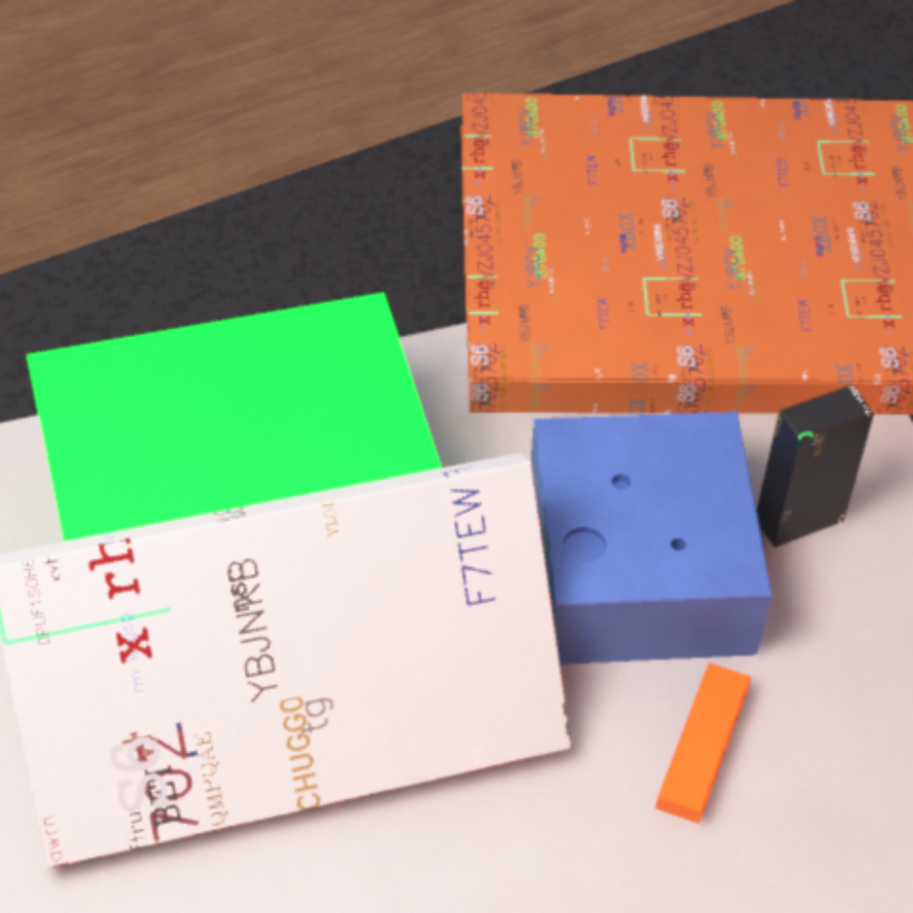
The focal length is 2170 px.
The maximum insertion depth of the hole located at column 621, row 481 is 0.2 inches.
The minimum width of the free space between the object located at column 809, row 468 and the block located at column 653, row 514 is 0.3 inches.
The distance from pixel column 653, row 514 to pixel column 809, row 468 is 2.3 inches.
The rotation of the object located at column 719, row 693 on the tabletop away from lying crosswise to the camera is 68°.
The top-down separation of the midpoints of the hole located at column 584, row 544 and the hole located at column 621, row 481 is 1.2 inches.
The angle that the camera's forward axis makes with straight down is 38°.
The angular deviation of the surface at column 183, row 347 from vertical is 90°.
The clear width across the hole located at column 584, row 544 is 0.6 inches.
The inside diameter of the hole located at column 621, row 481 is 0.3 inches.
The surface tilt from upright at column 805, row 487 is 0°.
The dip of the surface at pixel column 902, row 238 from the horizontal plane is 0°.
